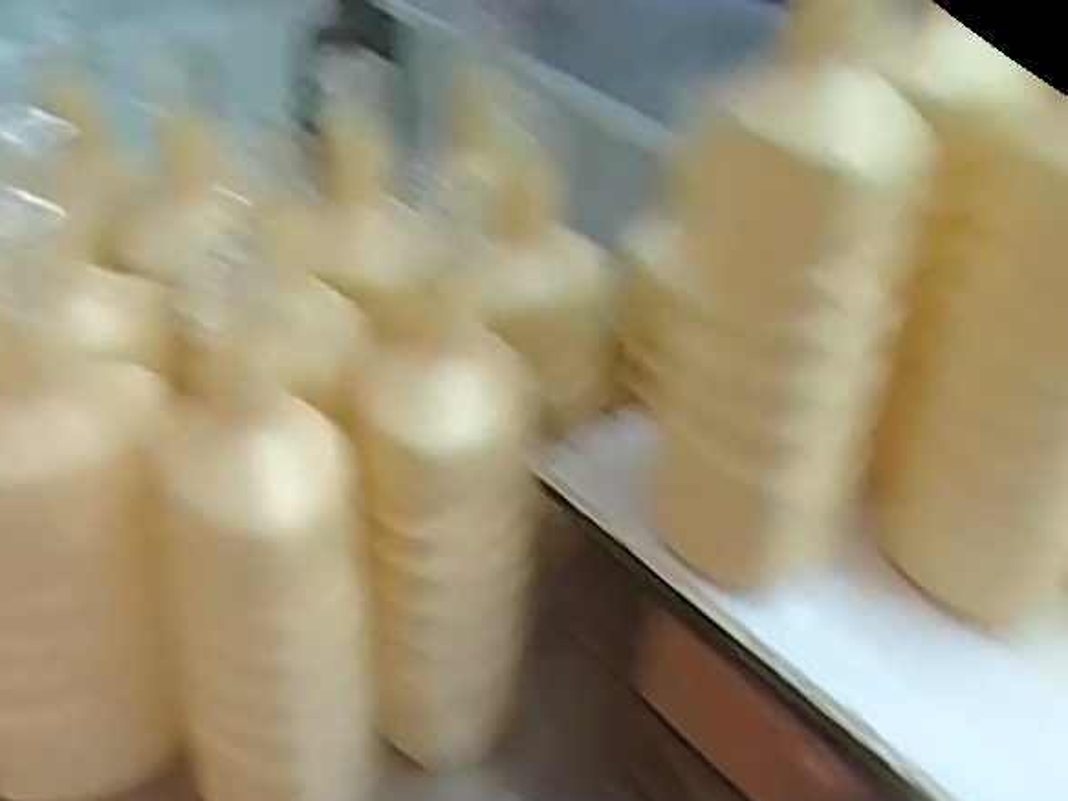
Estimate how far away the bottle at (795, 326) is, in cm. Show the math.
Edges: (831, 61), (717, 584)
Actual size ≈ 19.3 cm
Size in pixels = √((831 - 717)² + (584 - 61)²) = 535 px
Focal length ≈ 1250 px
Distance = focal length · actual size / size in pixels = 1250 · 19.3 / 535 = 45.1 cm
